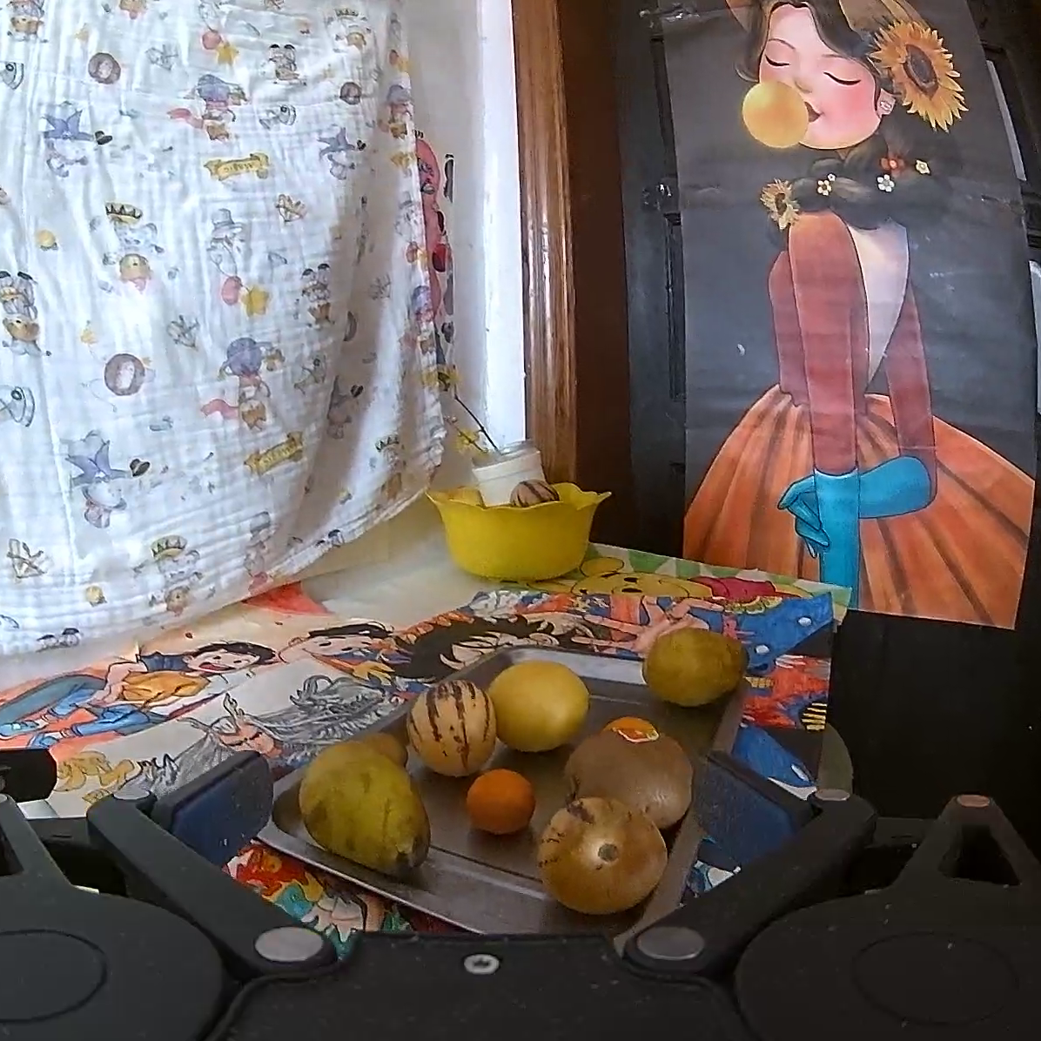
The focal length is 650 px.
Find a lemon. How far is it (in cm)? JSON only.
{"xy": [538, 706], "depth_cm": 37.0}
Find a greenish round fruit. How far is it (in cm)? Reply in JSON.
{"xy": [695, 667], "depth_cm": 41.0}
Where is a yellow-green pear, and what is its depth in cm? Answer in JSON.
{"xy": [366, 806], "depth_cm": 25.9}
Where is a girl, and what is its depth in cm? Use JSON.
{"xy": [867, 349], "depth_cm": 82.5}
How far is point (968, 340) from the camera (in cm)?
73.5
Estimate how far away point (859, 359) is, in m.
0.837
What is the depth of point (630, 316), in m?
1.006
